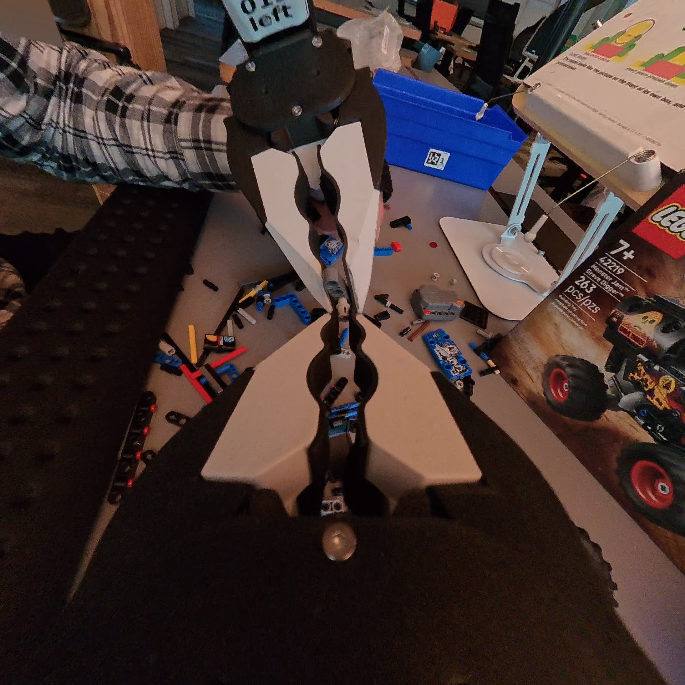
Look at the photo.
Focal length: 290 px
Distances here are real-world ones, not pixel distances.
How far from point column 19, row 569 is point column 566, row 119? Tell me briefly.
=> Around 52.5 centimetres, point to point.
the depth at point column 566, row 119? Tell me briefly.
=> It's 29.1 centimetres away.
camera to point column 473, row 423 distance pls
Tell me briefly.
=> About 7.6 centimetres.
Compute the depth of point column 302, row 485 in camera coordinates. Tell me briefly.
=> It's 7.5 centimetres away.
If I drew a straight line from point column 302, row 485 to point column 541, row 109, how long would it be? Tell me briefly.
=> Approximately 46.1 centimetres.
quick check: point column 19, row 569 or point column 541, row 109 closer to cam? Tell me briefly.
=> Point column 19, row 569 sits closer.
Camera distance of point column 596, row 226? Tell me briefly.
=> The camera is 30.2 centimetres from point column 596, row 226.
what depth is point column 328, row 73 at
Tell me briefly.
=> Point column 328, row 73 sits about 15.9 centimetres away.
